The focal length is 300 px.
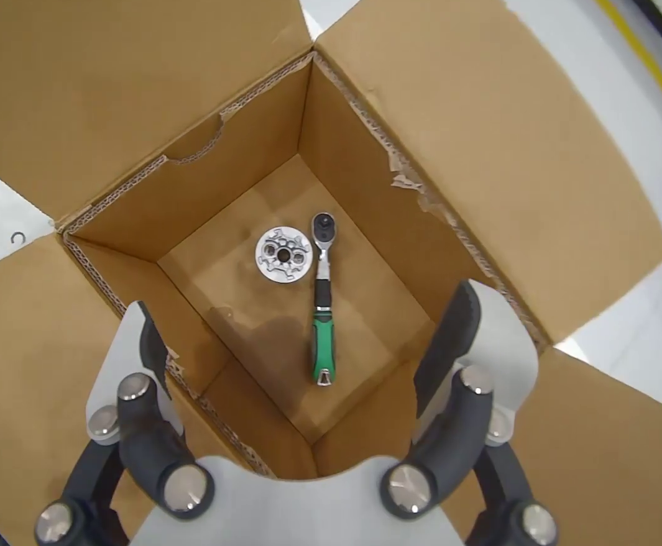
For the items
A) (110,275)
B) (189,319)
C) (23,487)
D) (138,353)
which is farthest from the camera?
(189,319)

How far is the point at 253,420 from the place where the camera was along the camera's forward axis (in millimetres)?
258

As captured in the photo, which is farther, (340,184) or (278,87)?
(340,184)

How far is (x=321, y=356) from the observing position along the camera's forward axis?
0.339m

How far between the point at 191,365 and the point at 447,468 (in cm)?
21.8

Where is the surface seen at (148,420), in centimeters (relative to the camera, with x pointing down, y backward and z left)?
(3.6, -6.8, 4.4)

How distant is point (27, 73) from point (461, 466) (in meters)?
0.249

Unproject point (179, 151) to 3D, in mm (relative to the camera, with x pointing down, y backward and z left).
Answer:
(-89, -213, 114)

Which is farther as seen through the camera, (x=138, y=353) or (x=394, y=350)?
(x=394, y=350)

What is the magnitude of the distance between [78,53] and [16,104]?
4.3 centimetres

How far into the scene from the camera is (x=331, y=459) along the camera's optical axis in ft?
0.985

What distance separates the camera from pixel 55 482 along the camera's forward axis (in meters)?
0.153

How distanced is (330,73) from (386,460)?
25.3 cm

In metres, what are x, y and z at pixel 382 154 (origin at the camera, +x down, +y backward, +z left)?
(-0.093, -0.242, -0.040)

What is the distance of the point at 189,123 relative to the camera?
202 mm

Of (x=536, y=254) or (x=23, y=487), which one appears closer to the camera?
(x=23, y=487)

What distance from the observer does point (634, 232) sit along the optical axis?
222 millimetres

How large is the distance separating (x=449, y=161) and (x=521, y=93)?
0.231 feet

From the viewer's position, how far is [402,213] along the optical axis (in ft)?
0.922

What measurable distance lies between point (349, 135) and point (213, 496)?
0.262m

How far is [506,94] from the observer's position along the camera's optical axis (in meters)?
0.215

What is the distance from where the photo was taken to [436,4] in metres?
0.210

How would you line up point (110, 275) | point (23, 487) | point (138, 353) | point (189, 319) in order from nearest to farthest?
point (138, 353), point (23, 487), point (110, 275), point (189, 319)
